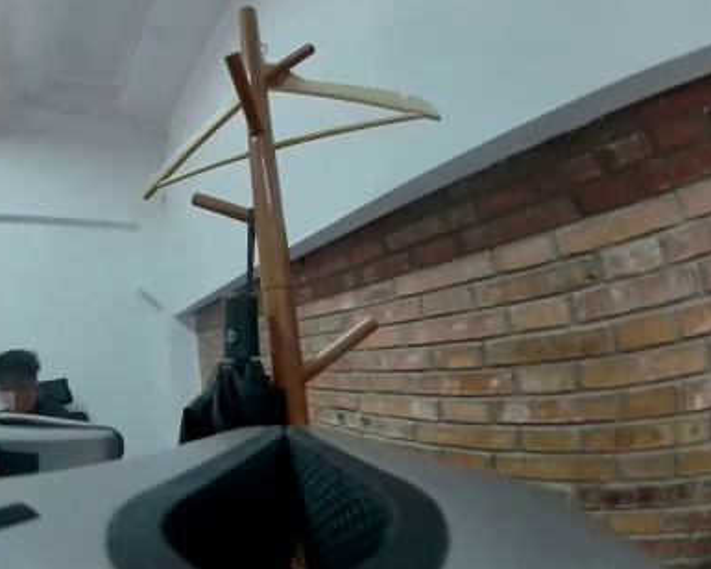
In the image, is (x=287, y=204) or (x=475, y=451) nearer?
(x=475, y=451)

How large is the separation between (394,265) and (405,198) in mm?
173

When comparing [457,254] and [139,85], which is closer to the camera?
[457,254]

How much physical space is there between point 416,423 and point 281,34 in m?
1.300

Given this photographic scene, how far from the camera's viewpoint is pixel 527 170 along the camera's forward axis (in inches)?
20.03

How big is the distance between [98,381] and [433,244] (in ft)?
6.395

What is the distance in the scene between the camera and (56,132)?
1.197 meters

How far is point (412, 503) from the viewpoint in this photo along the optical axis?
0.187 feet

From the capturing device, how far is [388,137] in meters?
0.541

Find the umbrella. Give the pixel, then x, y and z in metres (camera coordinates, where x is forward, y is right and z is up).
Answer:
(229,385), at (0.208, -0.102, -0.085)

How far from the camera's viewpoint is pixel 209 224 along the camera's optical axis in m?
1.151

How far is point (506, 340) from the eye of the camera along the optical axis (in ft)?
1.759

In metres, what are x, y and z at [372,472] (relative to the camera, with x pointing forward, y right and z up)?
(0.072, 0.007, -0.052)

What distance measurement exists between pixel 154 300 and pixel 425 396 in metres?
1.803

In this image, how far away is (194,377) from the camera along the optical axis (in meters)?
1.617

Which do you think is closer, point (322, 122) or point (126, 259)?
point (322, 122)

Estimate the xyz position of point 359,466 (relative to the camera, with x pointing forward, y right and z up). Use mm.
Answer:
(75, 3, -53)

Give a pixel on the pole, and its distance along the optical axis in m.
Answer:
(268, 207), 0.280 m

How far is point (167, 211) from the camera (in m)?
1.746
